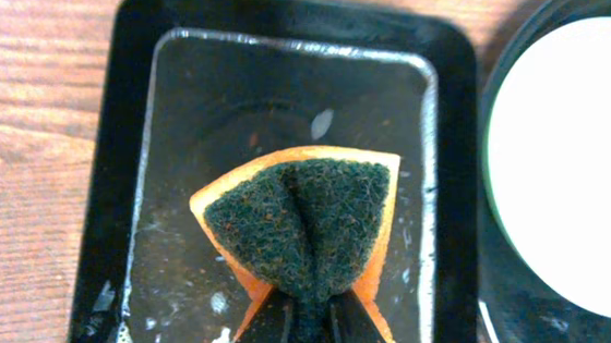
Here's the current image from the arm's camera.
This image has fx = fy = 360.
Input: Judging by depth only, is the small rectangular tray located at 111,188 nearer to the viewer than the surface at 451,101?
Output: yes
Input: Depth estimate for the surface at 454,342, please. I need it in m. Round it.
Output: about 0.19 m
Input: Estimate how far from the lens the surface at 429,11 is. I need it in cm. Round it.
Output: about 24 cm
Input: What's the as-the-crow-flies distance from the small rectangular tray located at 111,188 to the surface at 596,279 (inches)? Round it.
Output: about 11 in
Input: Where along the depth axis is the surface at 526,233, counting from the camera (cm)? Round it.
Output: about 21 cm
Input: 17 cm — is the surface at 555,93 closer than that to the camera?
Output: no
